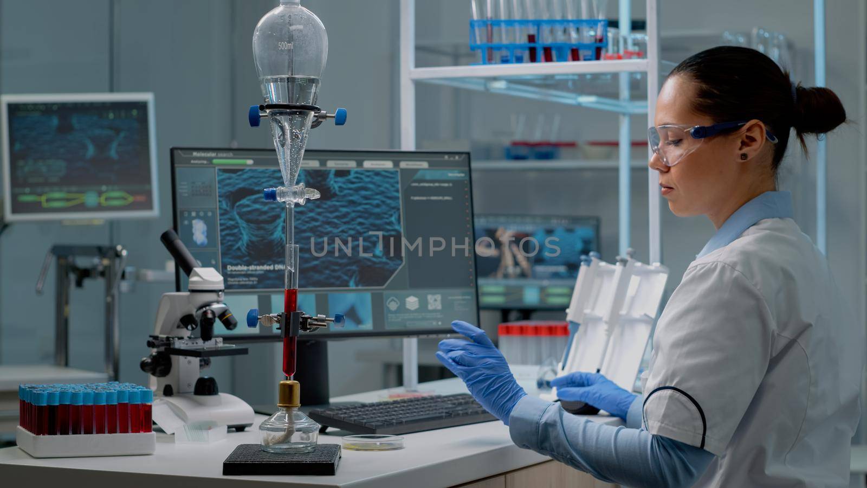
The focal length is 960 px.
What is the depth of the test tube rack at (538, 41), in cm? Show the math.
Opposite edges: (469, 41), (606, 41)
Physical size ~ 33.1 cm
Size in pixels = 606 - 469 = 137 px
Distance = focal length * physical size / size in pixels = 960 * 33.1 / 137 = 231.9 cm
